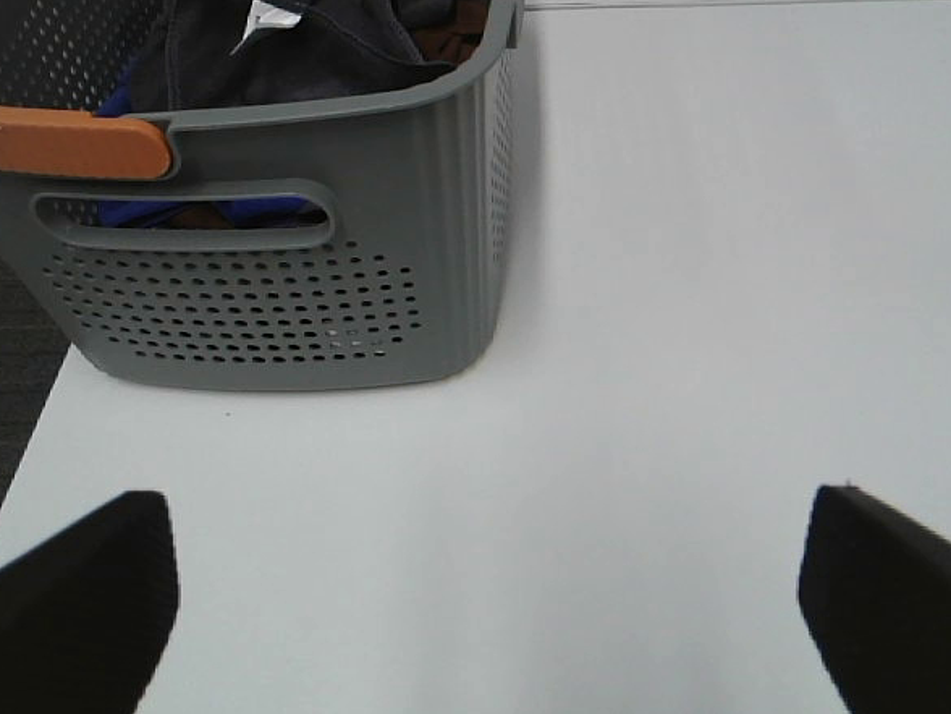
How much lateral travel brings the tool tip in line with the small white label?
Left: 0.112 m
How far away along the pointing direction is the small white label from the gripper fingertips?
~0.348 m
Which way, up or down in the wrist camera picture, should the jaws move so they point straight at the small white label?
Up
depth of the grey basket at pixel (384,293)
~0.368 m
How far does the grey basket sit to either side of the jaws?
Left: 0.045 m
